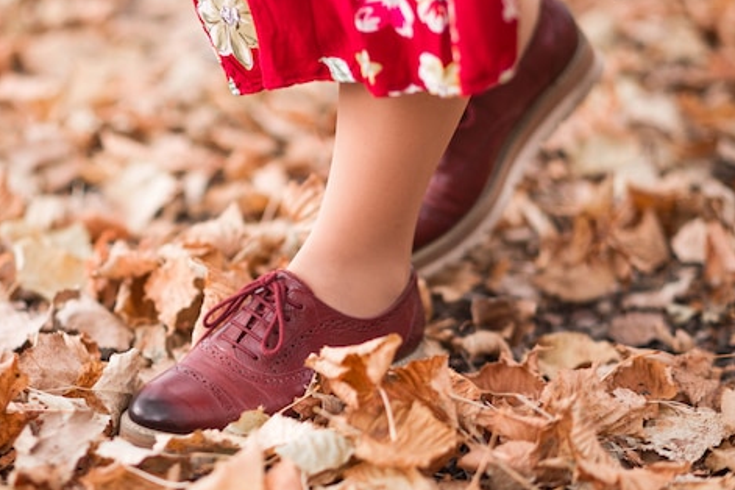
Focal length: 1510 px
- camera depth of the maroon leather shoe @ [258, 355] (cm): 111.9
- camera depth of the surface at [392, 33] (cm): 100.5
- camera depth of the shoe sole @ [153, 436] (cm): 106.7
- camera depth of the surface at [523, 222] (cm): 155.0
- camera depth of the surface at [262, 292] (cm): 114.8
